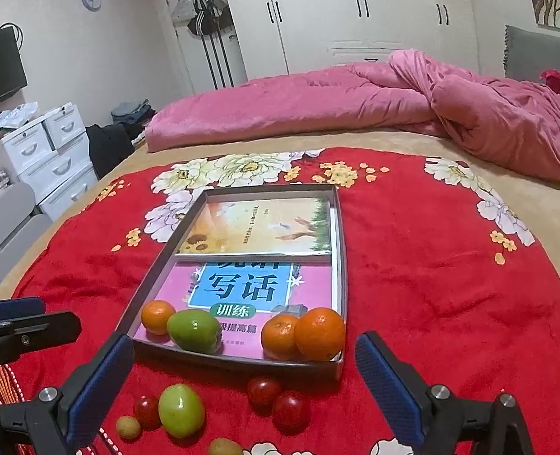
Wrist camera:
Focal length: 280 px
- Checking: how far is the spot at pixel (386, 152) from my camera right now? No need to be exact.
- ~55 centimetres
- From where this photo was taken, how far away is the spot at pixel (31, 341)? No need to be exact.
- ~9 centimetres
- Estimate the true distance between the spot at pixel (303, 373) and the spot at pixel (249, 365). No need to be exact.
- ~5 centimetres
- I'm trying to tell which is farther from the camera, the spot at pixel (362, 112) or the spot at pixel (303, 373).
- the spot at pixel (362, 112)
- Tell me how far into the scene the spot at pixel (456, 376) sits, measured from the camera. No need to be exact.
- ~18 centimetres
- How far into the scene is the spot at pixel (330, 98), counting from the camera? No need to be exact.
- ~75 centimetres
